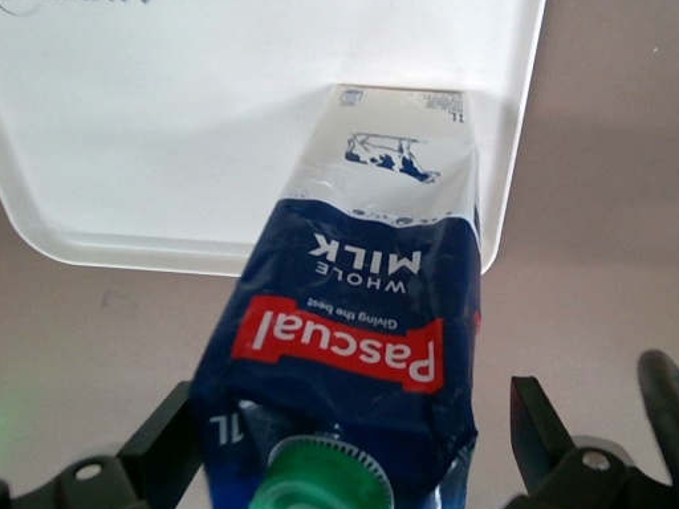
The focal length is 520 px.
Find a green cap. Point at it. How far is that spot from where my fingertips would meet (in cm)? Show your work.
Where the fingertips would meet: pixel (359, 386), depth ≈ 16.4 cm
Green cap: pixel (317, 476), depth ≈ 10.8 cm
Ahead = object depth - fingertip depth = 10.8 - 16.4 = -5.6 cm
Right of the fingertips ≈ -0.5 cm
Down from the fingertips ≈ -0.1 cm
Total distance = √(ahead² + right² + down²) = √((-5.6)² + (-0.5)² + (-0.1)²) = 5.6 cm
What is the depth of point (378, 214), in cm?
17.2
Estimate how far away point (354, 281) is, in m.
0.15
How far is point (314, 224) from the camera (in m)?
0.16
